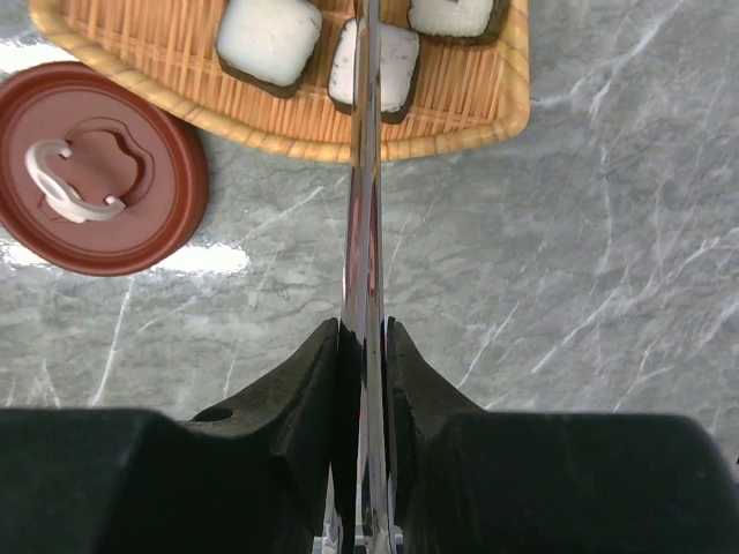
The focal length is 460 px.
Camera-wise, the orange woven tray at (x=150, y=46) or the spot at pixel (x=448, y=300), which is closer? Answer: The orange woven tray at (x=150, y=46)
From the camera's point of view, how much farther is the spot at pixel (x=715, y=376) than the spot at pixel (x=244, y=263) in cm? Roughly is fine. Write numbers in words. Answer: Six centimetres
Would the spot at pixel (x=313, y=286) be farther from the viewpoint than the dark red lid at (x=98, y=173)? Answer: Yes
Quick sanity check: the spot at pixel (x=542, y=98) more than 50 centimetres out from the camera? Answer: No
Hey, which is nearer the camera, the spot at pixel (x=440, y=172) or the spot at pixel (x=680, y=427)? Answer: The spot at pixel (x=680, y=427)
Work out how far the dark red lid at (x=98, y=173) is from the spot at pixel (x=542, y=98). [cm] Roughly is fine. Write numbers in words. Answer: Twenty-five centimetres
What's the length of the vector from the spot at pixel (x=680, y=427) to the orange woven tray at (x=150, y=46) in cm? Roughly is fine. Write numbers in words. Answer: Twenty-six centimetres
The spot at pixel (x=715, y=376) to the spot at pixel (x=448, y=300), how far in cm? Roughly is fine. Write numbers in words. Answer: Twenty-two centimetres
